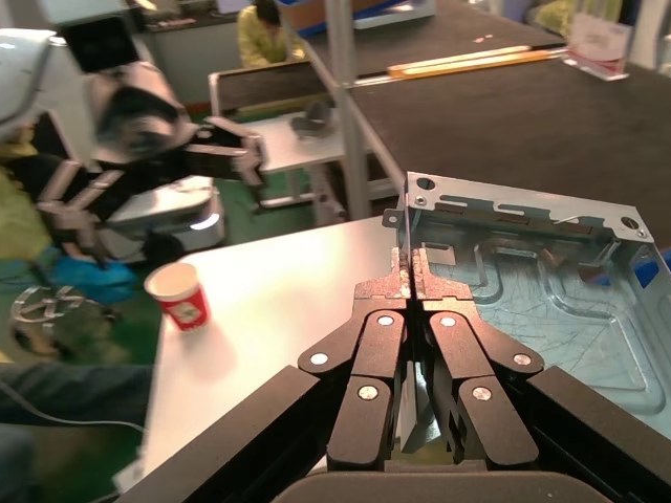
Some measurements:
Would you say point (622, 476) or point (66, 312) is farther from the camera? point (66, 312)
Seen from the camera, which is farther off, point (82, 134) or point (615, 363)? point (82, 134)
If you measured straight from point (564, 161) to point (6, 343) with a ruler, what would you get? 2.63m
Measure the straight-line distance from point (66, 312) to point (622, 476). 2.58m
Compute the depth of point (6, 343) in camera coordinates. 2.36m
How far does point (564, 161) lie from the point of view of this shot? 0.70m
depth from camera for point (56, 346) 2.24m
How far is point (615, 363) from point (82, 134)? 2.42m
